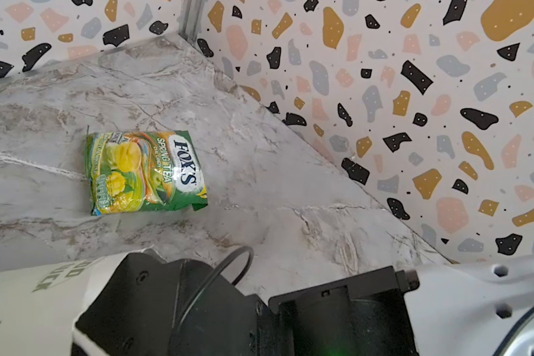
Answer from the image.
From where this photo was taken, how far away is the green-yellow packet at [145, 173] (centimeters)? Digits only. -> 49.4
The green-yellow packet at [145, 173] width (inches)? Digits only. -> 5.5
